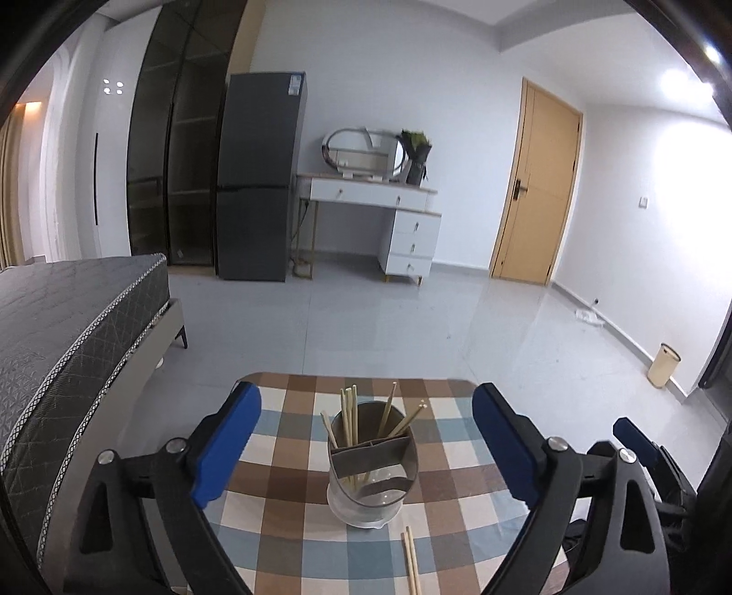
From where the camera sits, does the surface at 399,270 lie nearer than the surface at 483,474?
nope
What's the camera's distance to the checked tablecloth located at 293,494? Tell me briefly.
I'd say 0.366m.
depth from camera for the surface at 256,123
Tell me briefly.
It's roughly 1.323m from the lens.
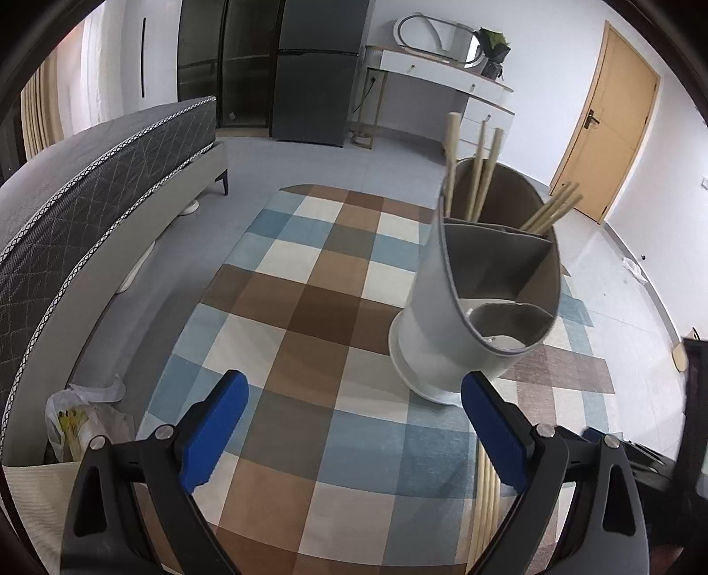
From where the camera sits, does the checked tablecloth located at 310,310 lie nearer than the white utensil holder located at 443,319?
nope
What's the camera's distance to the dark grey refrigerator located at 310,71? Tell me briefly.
I'd say 1.156m.
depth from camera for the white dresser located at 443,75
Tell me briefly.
It's roughly 1.132m from the lens.
